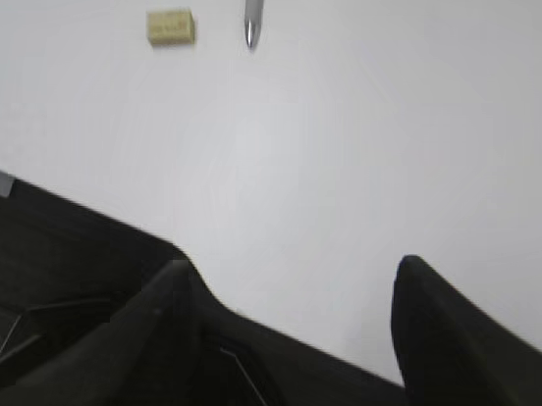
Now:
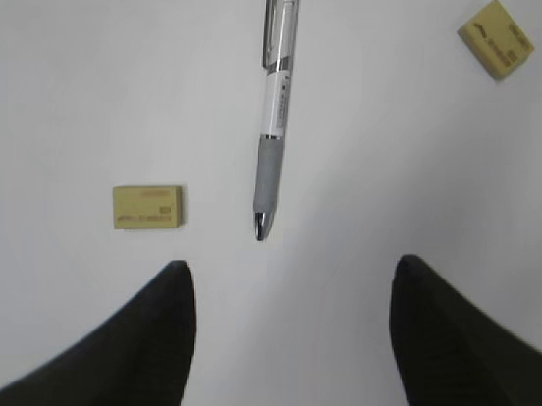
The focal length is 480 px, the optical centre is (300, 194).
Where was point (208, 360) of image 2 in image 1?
[213, 141]
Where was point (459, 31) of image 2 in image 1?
out of view
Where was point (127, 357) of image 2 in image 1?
on the gripper
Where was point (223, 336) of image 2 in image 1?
[224, 123]
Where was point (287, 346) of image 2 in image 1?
[274, 128]
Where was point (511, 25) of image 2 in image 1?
out of view
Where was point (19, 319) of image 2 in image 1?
[69, 118]
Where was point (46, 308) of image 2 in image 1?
[91, 109]
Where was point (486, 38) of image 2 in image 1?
out of view
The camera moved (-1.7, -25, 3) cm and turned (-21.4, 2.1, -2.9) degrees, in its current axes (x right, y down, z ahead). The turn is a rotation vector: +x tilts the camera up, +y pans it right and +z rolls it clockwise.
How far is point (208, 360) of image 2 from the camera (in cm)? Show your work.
In image 1: (213, 141)
Lens distortion: small
With the camera's turn undone = (213, 141) rotated by (21.4, -2.1, 2.9) degrees = (191, -65)
Shift in y = -65 - 360 = -425 px
Pixels from centre = -65 - 194 = -259 px
Depth = (focal length * move down - pixels from centre * move ahead) / shift = (480 * (-25) - (-259) * 3) / (-425) = (-12000 - (-777)) / (-425) = -11223 / (-425) = 26.4 cm
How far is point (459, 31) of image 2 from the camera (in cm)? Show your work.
In image 1: out of view, so can't triangulate
Depth ≈ 24.8 cm
